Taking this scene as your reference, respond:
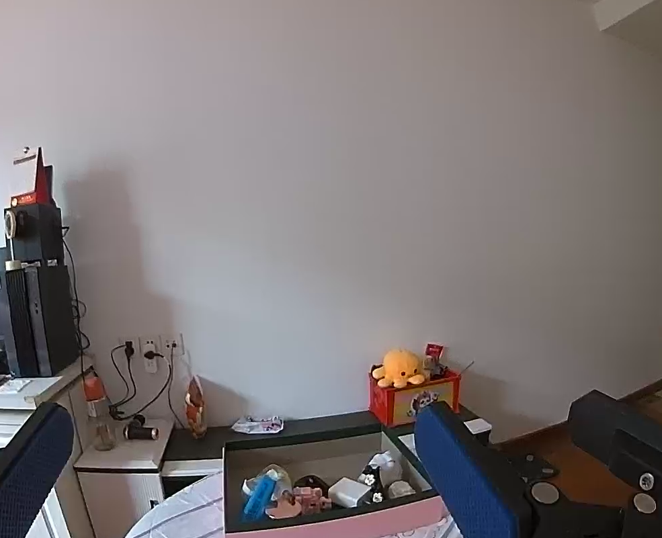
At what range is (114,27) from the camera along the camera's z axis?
140.4cm

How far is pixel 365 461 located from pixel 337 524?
0.226 m

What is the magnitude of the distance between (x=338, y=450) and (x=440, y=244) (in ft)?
4.004

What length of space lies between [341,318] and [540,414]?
1.246m

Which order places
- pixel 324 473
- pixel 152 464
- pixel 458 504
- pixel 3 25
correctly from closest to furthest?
1. pixel 458 504
2. pixel 324 473
3. pixel 152 464
4. pixel 3 25

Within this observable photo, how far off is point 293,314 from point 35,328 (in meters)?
0.931

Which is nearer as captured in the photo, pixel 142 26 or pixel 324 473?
pixel 324 473

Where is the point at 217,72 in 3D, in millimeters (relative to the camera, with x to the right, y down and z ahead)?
(-427, -807, 1510)

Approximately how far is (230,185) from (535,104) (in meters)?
1.626

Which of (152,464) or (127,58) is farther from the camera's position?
(127,58)

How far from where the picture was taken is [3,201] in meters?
1.292

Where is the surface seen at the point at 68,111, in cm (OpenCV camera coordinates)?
(-104.0, -67.3, 136.2)

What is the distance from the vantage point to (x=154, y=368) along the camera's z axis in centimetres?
143.1

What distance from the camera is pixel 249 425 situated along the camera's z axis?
57.73 inches

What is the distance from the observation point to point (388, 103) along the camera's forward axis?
167.7 cm

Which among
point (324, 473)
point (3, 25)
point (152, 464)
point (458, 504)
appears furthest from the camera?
point (3, 25)

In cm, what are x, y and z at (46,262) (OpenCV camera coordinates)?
(-92.9, -2.8, 113.1)

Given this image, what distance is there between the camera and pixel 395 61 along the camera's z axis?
169.2 centimetres

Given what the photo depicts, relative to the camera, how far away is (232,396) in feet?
4.972

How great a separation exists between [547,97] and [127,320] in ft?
7.660

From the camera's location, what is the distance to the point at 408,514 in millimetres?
451

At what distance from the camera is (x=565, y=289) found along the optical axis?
1.902 meters
